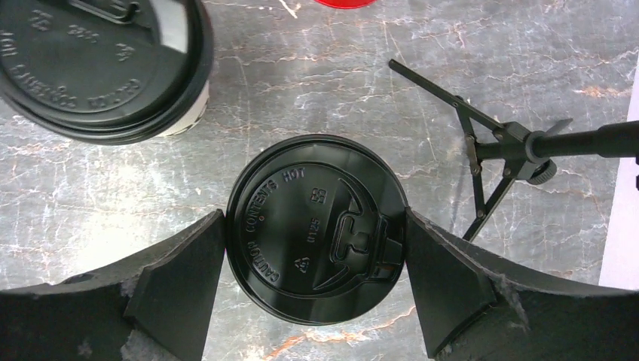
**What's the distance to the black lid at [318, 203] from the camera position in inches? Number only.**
5.6

